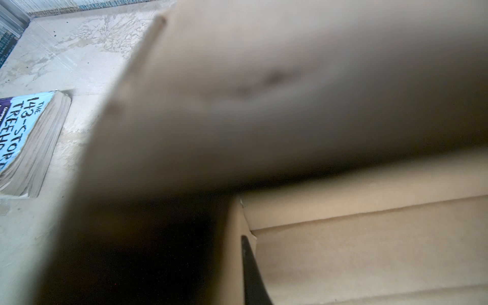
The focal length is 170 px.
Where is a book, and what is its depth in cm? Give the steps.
Pixel: (33, 115)
Endpoints: (35, 93), (35, 196)
Span in pixels = 196 - 93 = 103 px
Physical span: about 13.1 cm
Depth = focal length * physical span / span in pixels = 170 * 13.1 / 103 = 21.6 cm
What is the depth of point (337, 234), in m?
0.15
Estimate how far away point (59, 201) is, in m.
0.19
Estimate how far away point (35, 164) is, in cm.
19.8
